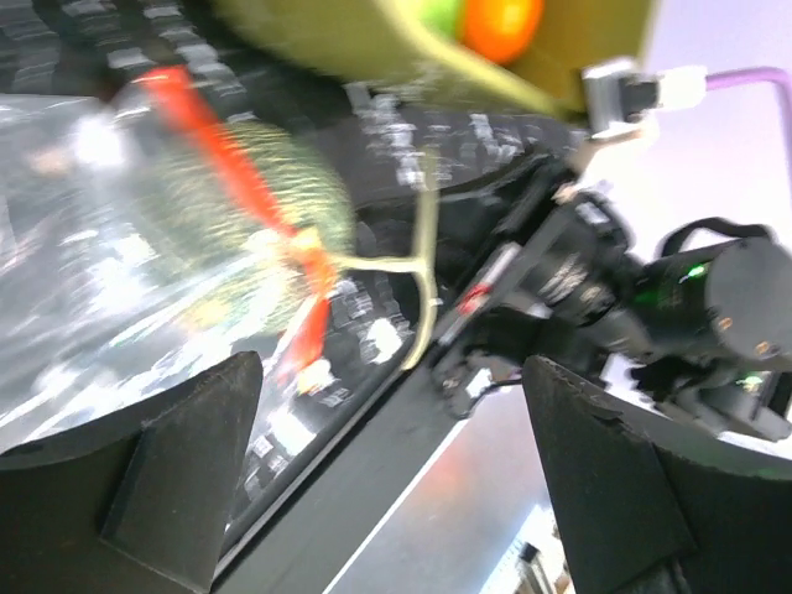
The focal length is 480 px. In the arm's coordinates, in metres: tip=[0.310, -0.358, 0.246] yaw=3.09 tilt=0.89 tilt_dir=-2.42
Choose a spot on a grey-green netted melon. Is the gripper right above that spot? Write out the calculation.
Grey-green netted melon: at (202, 235)
Where the gripper would land: (160, 253)
Gap right in the picture ≈ 0.028 m
Gap up in the picture ≈ 0.009 m
Picture right, in the arm's axes = (cos(yaw), sin(yaw)) = (cos(3.09), sin(3.09)) = (-0.999, 0.052)
Picture up, in the arm's axes = (-sin(yaw), cos(yaw)) = (-0.052, -0.999)
Move = gap right * picture right + gap up * picture up = 0.028 * (-0.999, 0.052) + 0.009 * (-0.052, -0.999) = (-0.028, -0.008) m
Goal = tip + move = (0.310, -0.358) + (-0.028, -0.008) = (0.282, -0.366) m
Distance to move = sqrt((-0.028)^2 + (-0.008)^2) = 0.029 m
Lined up (within 0.02 m)? 0.029 >= 0.02, so no
